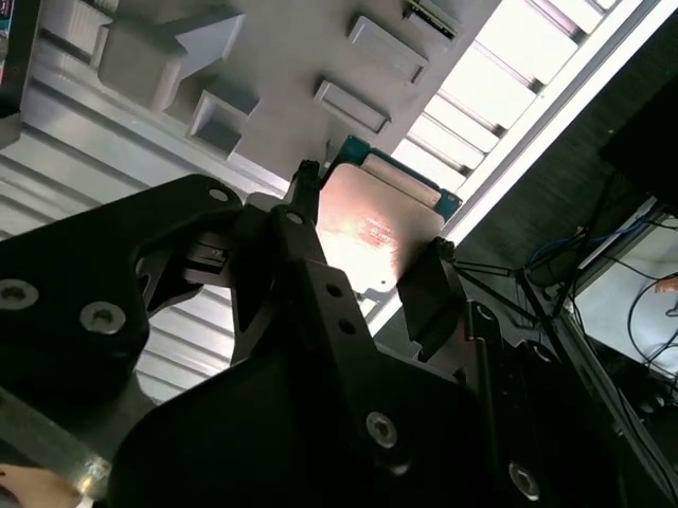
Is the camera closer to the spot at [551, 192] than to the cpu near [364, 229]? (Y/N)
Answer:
N
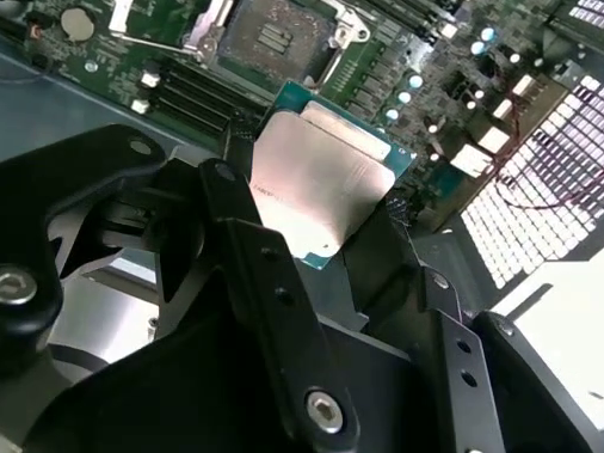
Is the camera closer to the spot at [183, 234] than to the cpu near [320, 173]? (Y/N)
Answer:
Y
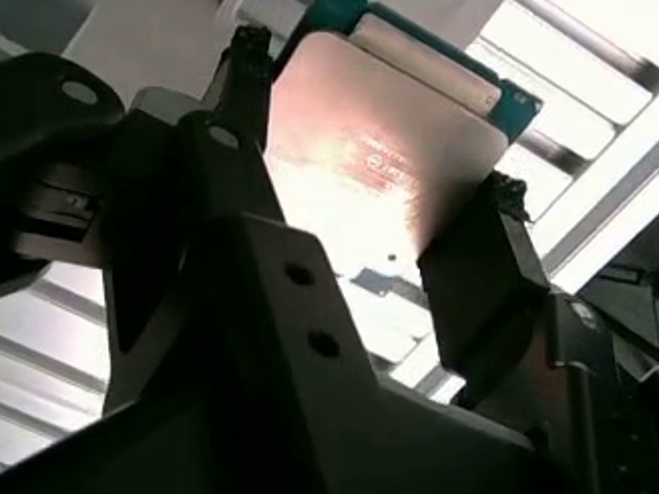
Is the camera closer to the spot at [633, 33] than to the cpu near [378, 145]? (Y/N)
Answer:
N
